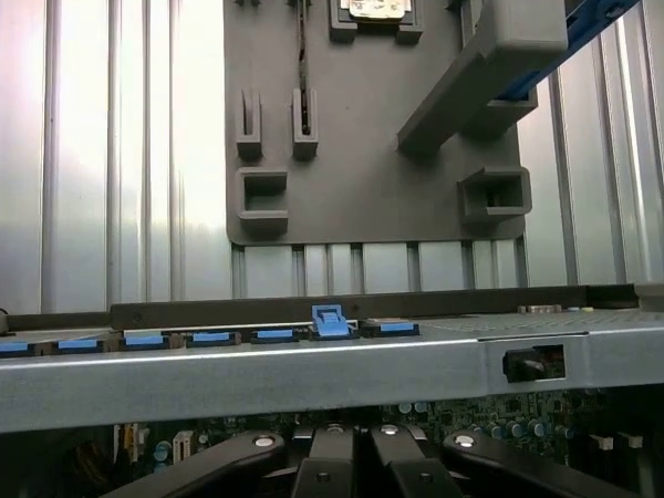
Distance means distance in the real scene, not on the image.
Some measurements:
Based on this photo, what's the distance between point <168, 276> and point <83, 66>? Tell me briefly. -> About 6.2 in, straight-line.
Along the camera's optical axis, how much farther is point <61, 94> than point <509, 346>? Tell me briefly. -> Roughly 6.4 in.
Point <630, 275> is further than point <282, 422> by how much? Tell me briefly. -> Close to 2.3 in.
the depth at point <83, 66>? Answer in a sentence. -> It's roughly 11.7 in from the lens.
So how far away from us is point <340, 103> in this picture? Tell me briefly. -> About 12.2 in.
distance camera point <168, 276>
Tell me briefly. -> About 11.2 in from the camera.
